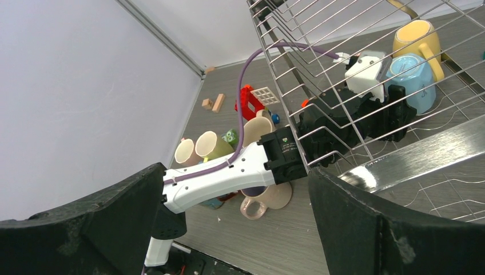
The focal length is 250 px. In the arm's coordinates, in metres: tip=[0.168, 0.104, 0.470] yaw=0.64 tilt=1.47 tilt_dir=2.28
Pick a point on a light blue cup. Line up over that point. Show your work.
Light blue cup: at (414, 79)
Spot straight below the gripper: (372, 259)
Gap right in the image ≈ 0.160 m
Gap up in the image ≈ 0.242 m
Image right, in the arm's axes = (cos(yaw), sin(yaw)) = (cos(0.64), sin(0.64)) = (0.802, 0.597)
Image up, in the arm's axes = (-sin(yaw), cos(yaw)) = (-0.597, 0.802)
Move = gap right × image right + gap up × image up = 0.160 × (0.802, 0.597) + 0.242 × (-0.597, 0.802) = (-0.016, 0.290) m
New position = tip + move = (0.168, 0.104) + (-0.016, 0.290) = (0.152, 0.394) m
Distance to move = √((-0.016)² + 0.290²) = 0.290 m
Lined up before moving (within 0.02 m)? 0.290 ≥ 0.02, so no
